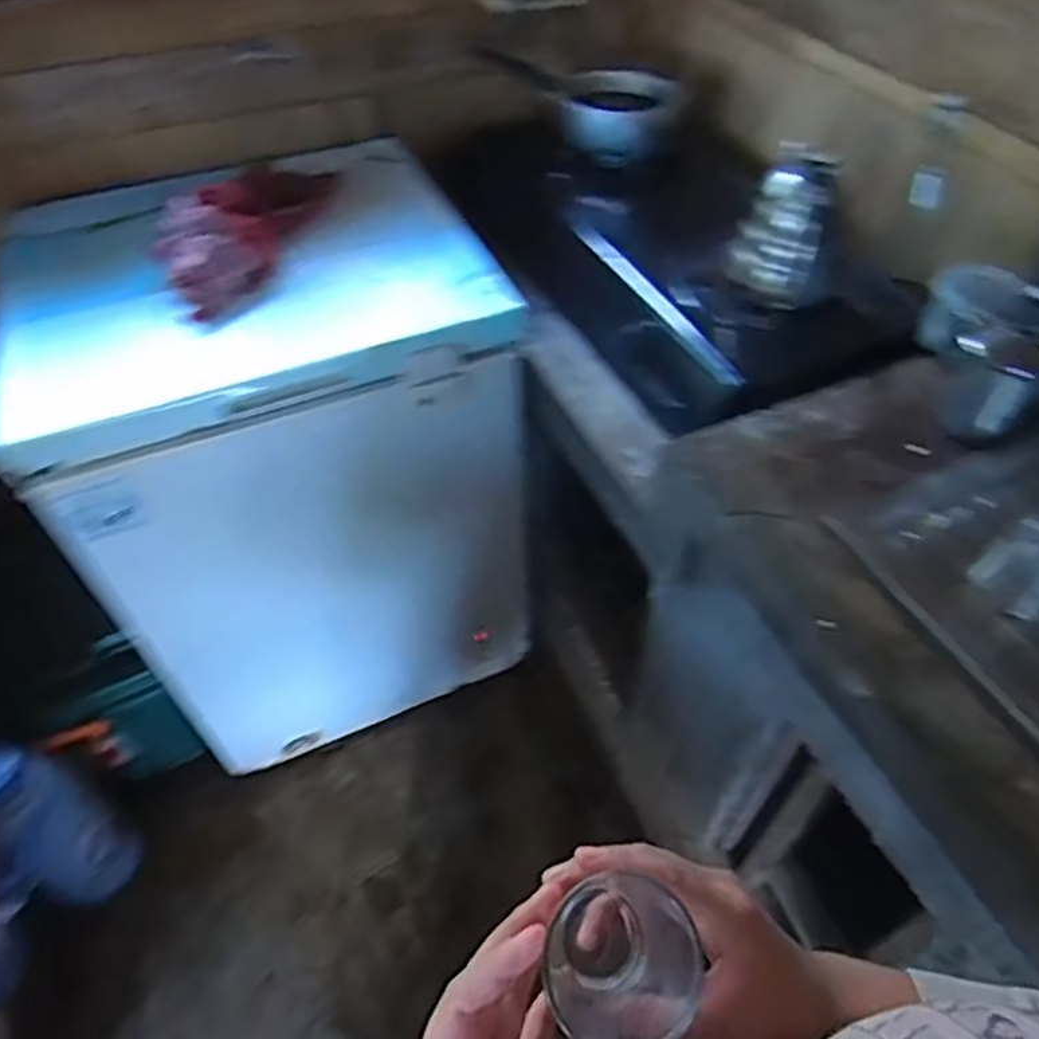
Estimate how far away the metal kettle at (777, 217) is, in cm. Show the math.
Edges: (795, 144), (769, 308)
Physical size ≈ 19.8 cm
Size in pixels = √((795 - 769)² + (308 - 144)²) = 166 px
Focal length ≈ 780 px
Distance = focal length · physical size / size in pixels = 780 · 19.8 / 166 = 93.0 cm
